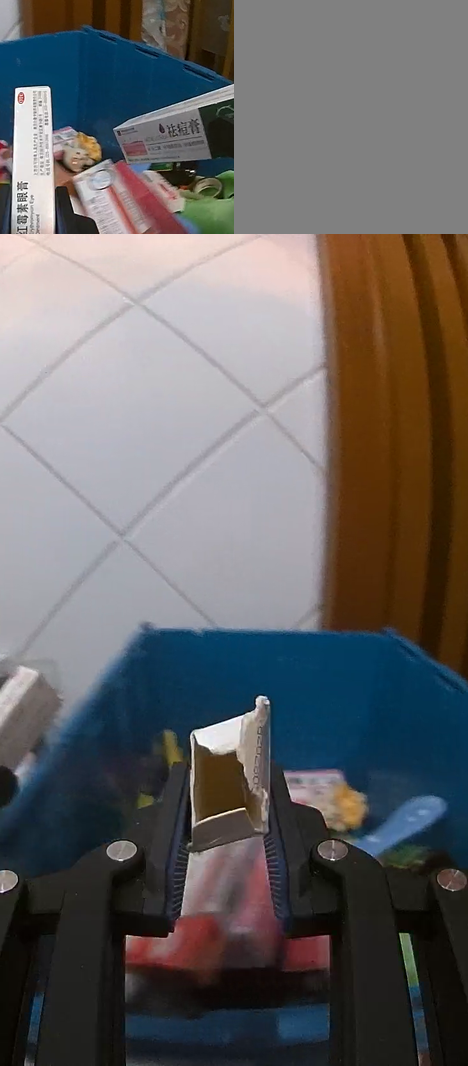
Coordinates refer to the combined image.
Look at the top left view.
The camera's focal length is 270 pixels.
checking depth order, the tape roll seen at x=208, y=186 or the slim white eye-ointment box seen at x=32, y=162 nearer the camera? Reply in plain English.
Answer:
The slim white eye-ointment box, I think.
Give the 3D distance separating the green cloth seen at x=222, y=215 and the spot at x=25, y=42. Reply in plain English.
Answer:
Straight line: 49.9 cm.
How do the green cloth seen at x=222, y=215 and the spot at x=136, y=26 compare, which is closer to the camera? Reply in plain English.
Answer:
It looks like the green cloth seen at x=222, y=215 is nearer.
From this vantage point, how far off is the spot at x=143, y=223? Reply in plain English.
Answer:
21.0 cm.
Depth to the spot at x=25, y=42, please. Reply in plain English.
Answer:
55.4 cm or so.
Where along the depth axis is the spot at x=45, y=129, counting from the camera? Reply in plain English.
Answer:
I'd say 11.4 cm.
